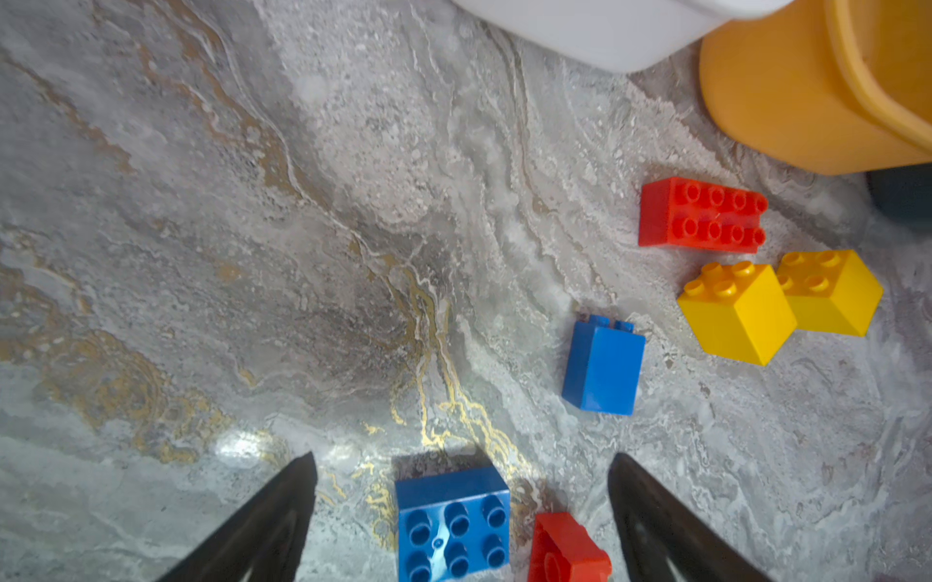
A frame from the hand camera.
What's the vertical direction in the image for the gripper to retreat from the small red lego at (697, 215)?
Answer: down
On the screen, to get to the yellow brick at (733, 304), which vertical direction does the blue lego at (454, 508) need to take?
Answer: up
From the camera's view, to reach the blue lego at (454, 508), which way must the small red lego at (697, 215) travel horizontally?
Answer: left
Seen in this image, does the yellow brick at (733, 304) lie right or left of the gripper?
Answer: right
